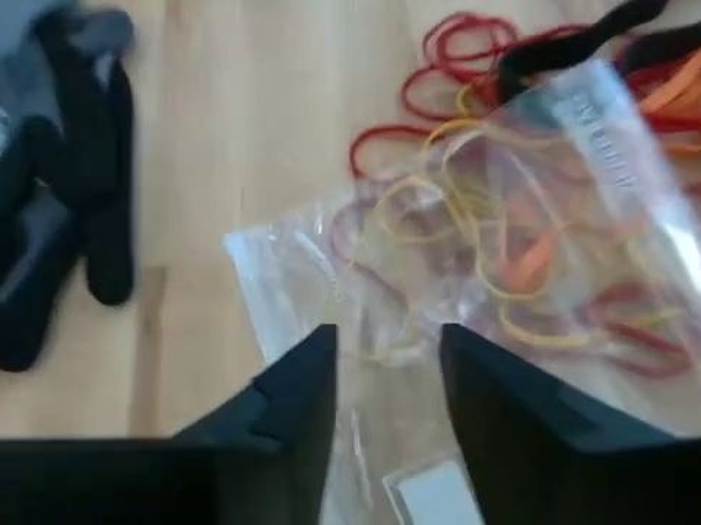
Query: From the camera, how far is point (314,47)? Round it.
Result: 0.24 m
Query: Based on this photo, what's the distance between point (314,47) and point (247,285)? Round it.
Result: 0.13 m
Query: So how far away from us is point (247,285) in this picture? Round it.
Result: 0.19 m
Query: At what distance from the camera does point (114,226) appear? Round it.
Result: 0.20 m
Query: What distance is point (378,430) from the camera at? Round it.
Result: 0.16 m
Query: Find the distance between point (62,426) and the camera. Round it.
Result: 0.17 m
